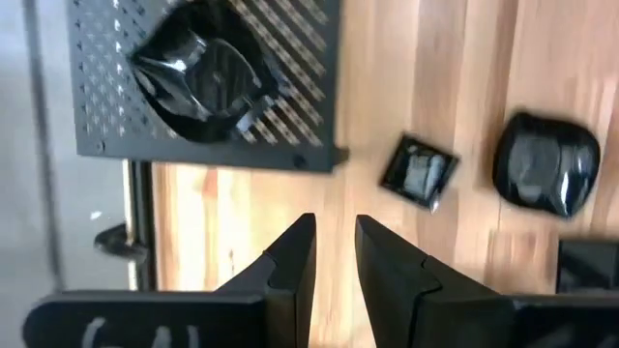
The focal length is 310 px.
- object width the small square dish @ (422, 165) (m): 0.06
